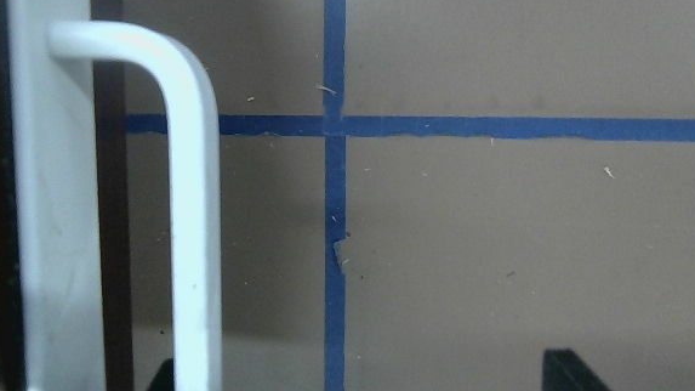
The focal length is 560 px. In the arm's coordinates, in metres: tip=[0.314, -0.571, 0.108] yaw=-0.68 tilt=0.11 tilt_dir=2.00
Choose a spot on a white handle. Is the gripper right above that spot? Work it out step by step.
White handle: pixel (172, 64)
Spot straight below the gripper: (375, 269)
Offset right in the picture ~ -0.041 m
Offset up in the picture ~ 0.083 m
Picture right, in the arm's axes = (cos(yaw), sin(yaw)) = (cos(-0.68), sin(-0.68)) = (0.778, -0.629)
Picture up, in the arm's axes = (-sin(yaw), cos(yaw)) = (0.629, 0.778)
Move = offset right * picture right + offset up * picture up = -0.041 * (0.778, -0.629) + 0.083 * (0.629, 0.778) = (0.020, 0.090) m
New position = tip + move = (0.314, -0.571) + (0.020, 0.090) = (0.334, -0.481) m
Distance to move = sqrt(0.020**2 + 0.090**2) = 0.092 m
Lined up (within 0.02 m)? 0.092 >= 0.02, so no
